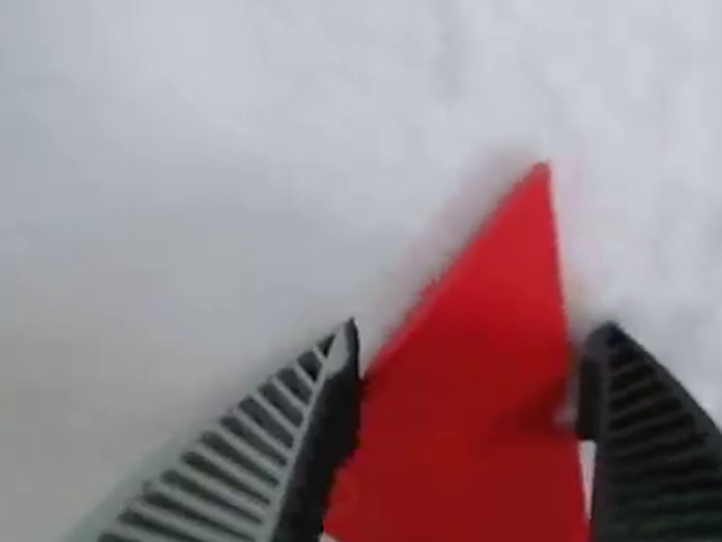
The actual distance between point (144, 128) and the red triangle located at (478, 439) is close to 71 mm.
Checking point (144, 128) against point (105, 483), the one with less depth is point (144, 128).
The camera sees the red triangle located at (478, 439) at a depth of 129 mm.
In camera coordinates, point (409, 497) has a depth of 136 mm.
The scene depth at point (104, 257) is 126 mm.
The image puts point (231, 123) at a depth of 114 mm.
